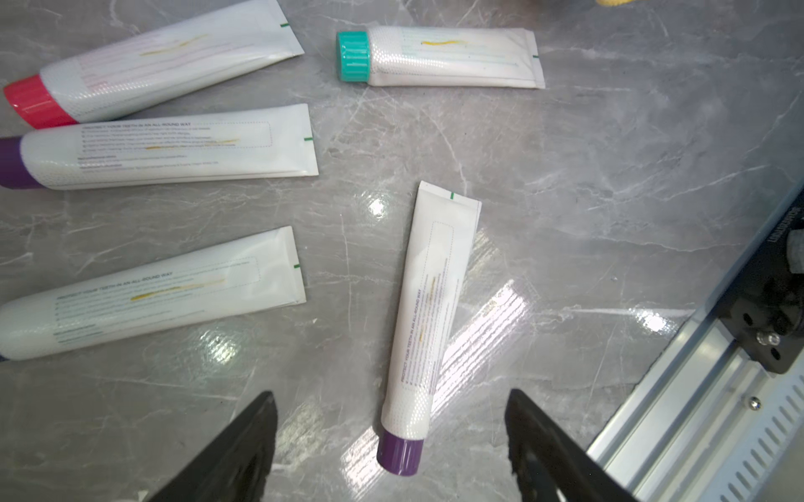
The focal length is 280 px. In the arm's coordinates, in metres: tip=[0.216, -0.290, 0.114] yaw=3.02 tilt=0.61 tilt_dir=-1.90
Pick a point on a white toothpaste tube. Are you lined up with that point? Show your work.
White toothpaste tube: at (235, 277)
Going straight down, the gripper lands at: (373, 343)
Offset right in the picture: about -0.086 m
Offset up in the picture: about 0.042 m
Picture right, in the arm's axes = (cos(yaw), sin(yaw)) = (cos(3.02), sin(3.02)) = (-0.993, 0.121)
Picture up, in the arm's axes = (-sin(yaw), cos(yaw)) = (-0.121, -0.993)
Move = offset right * picture right + offset up * picture up = -0.086 * (-0.993, 0.121) + 0.042 * (-0.121, -0.993) = (0.080, -0.052) m
Goal = tip + move = (0.216, -0.290) + (0.080, -0.052) = (0.296, -0.342) m
Distance to move = sqrt(0.080^2 + (-0.052)^2) = 0.095 m
Lined up (within 0.02 m)? 0.095 >= 0.02, so no
